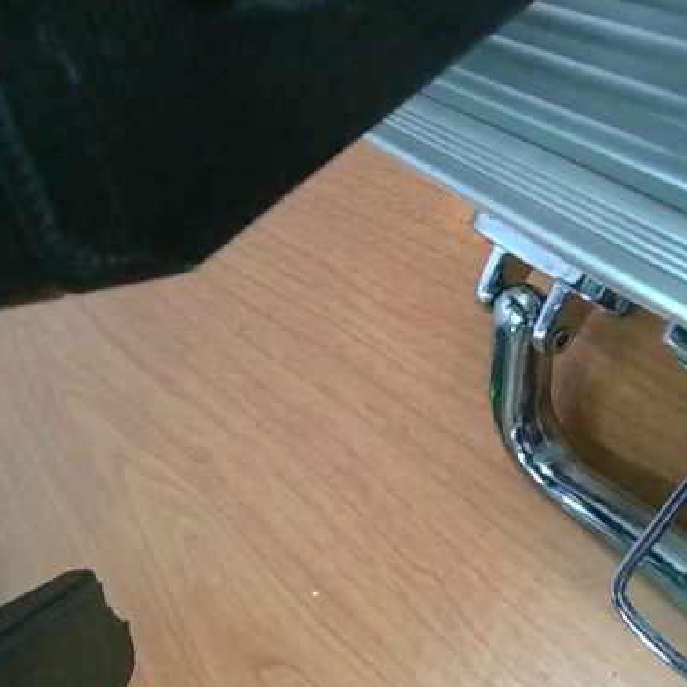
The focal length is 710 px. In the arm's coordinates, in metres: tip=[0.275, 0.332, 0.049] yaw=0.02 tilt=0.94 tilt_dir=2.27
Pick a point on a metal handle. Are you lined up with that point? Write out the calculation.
Metal handle: at (673, 564)
Where the gripper would land if lowered straight down: (613, 590)
Error right in the picture ≈ 0.015 m
Error up in the picture ≈ 0.006 m
Picture right, in the arm's axes = (cos(yaw), sin(yaw)) = (cos(0.02), sin(0.02)) = (1.000, 0.020)
Picture up, in the arm's axes = (-sin(yaw), cos(yaw)) = (-0.020, 1.000)
Move = error right × picture right + error up × picture up = 0.015 × (1.000, 0.020) + 0.006 × (-0.020, 1.000) = (0.015, 0.006) m
Target = tip + move = (0.275, 0.332) + (0.015, 0.006) = (0.290, 0.338) m
Length of the move = √(0.015² + 0.006²) = 0.016 m
Lined up (within 0.02 m)? 0.016 < 0.02, so yes
